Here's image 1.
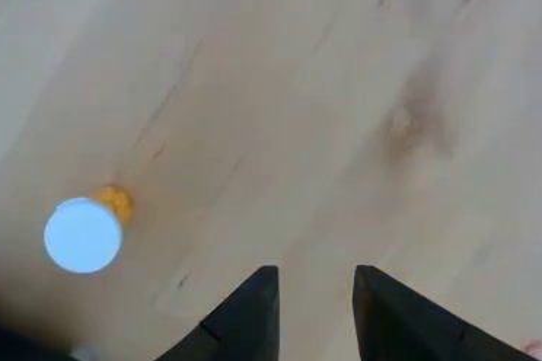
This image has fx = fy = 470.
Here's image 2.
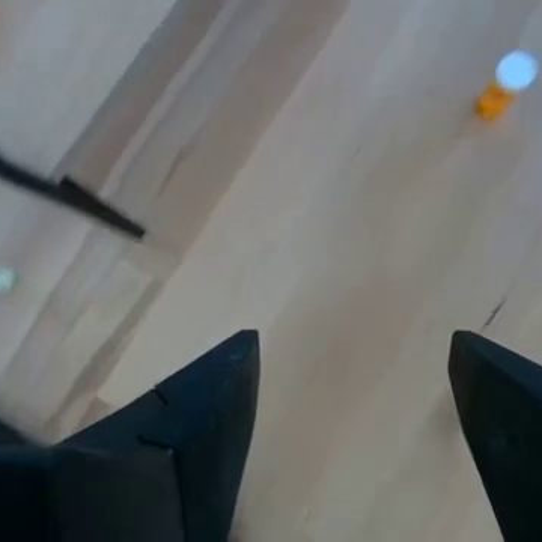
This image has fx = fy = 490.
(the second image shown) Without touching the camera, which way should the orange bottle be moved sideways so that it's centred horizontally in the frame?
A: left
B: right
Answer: A
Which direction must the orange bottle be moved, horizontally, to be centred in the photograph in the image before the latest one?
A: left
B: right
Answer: B
